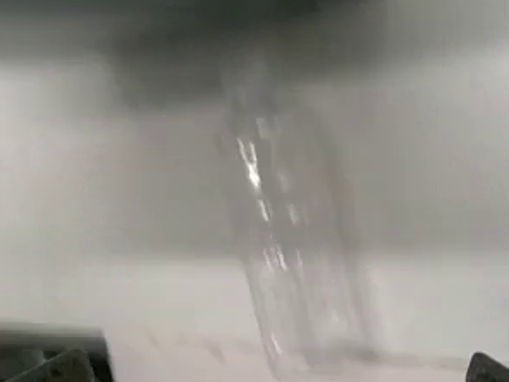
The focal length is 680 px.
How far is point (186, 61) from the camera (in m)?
0.486
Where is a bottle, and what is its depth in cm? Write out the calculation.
Position in the image: (275, 145)
Edges: (257, 58), (316, 372)
Span in pixels = √((316 − 257)² + (372 − 58)²) = 319 px
Actual span ≈ 22.4 cm
Distance = focal length × actual span / span in pixels = 680 × 22.4 / 319 = 47.7 cm
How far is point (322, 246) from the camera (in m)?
0.466
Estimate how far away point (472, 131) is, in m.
0.388
